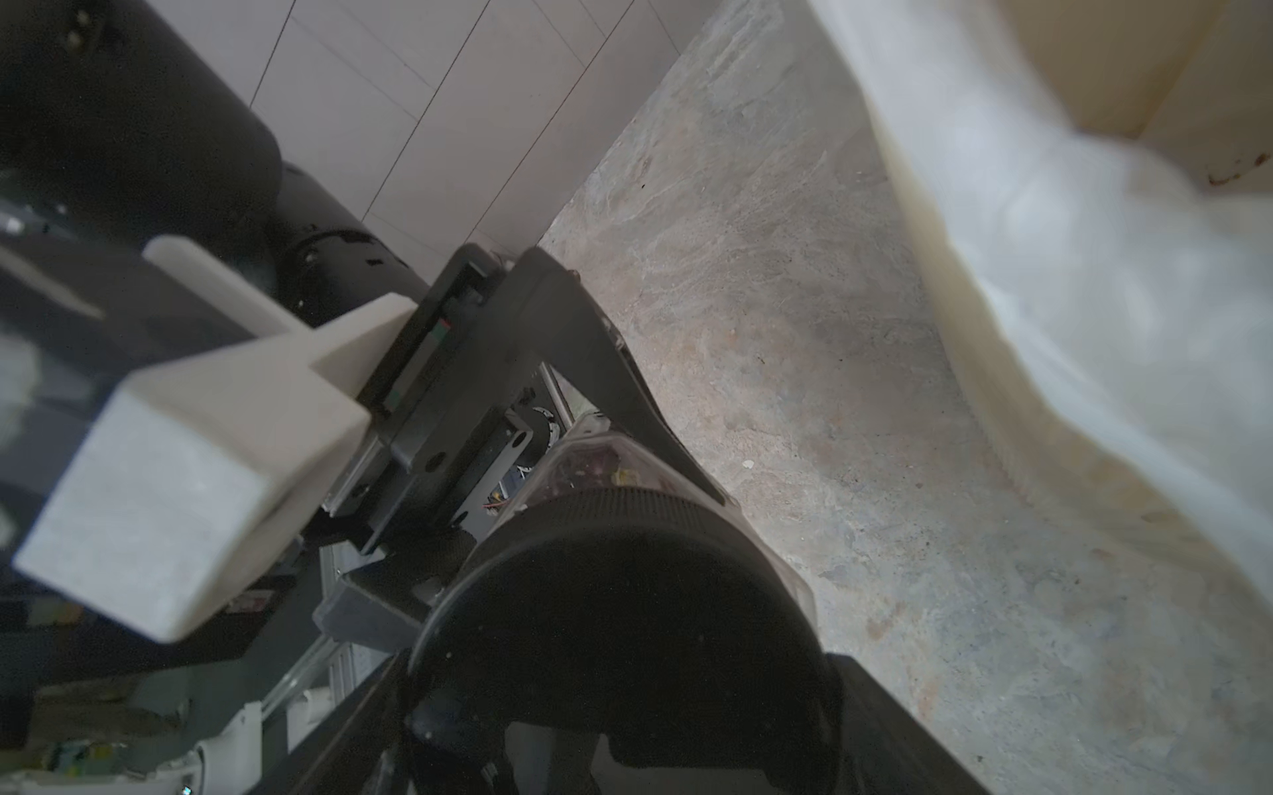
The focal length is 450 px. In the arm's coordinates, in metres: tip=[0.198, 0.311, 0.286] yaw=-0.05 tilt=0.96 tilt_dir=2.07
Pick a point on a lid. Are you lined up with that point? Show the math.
Lid: pixel (620, 621)
Where the gripper would land if lowered straight down: (620, 676)
Offset right in the image ~ 0.012 m
Offset up in the image ~ 0.012 m
Image right, in the arm's axes = (cos(yaw), sin(yaw)) = (cos(-0.05), sin(-0.05)) = (0.999, -0.050)
Image up, in the arm's axes = (-sin(yaw), cos(yaw)) = (0.050, 0.999)
Move = offset right * image right + offset up * image up = 0.012 * (0.999, -0.050) + 0.012 * (0.050, 0.999) = (0.013, 0.011) m
New position = tip + move = (0.198, 0.311) + (0.013, 0.011) = (0.211, 0.322) m
Length of the move = sqrt(0.013**2 + 0.011**2) = 0.017 m
Lined up (within 0.02 m)? 0.017 < 0.02, so yes
